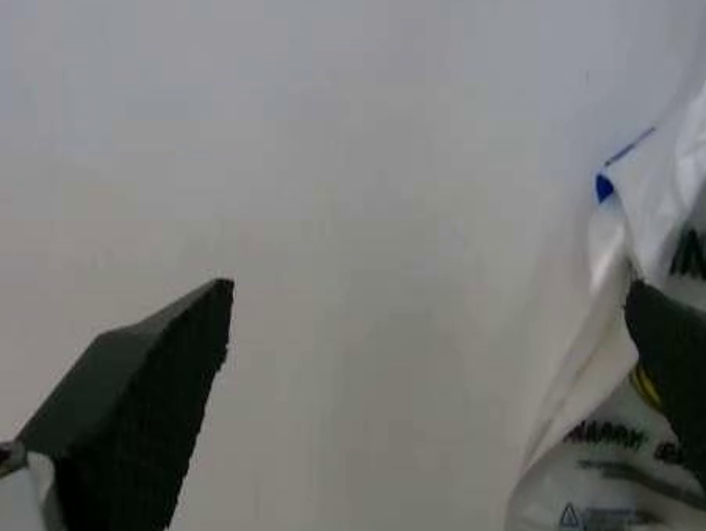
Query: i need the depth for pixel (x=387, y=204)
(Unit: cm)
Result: 47.2 centimetres
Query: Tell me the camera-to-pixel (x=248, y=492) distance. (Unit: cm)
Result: 53.4 centimetres
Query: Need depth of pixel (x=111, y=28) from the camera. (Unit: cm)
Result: 48.5 centimetres
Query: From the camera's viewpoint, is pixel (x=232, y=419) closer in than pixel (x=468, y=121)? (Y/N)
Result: N
